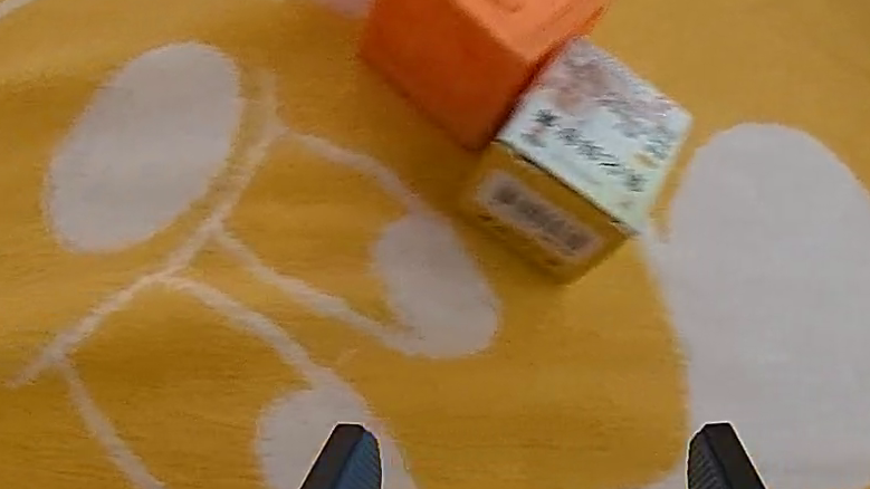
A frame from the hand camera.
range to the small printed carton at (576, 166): 18 cm
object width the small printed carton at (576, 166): 4 cm
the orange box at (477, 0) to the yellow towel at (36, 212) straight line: 14 cm
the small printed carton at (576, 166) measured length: 6 cm
